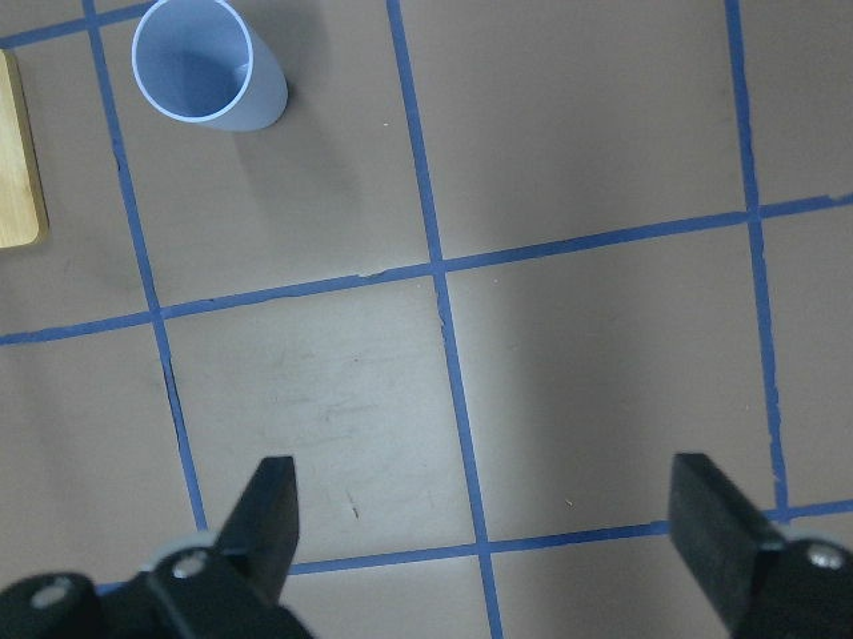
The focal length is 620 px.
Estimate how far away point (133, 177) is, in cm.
50.8
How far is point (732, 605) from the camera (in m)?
0.111
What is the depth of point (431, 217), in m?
0.490
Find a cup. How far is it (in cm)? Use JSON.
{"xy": [205, 69], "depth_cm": 46.4}
